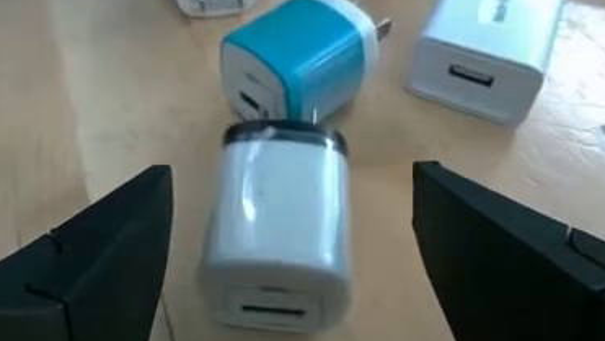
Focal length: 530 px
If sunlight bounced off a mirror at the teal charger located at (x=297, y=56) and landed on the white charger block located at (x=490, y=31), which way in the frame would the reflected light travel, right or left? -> right
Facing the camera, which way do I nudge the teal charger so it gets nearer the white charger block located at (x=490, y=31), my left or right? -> left
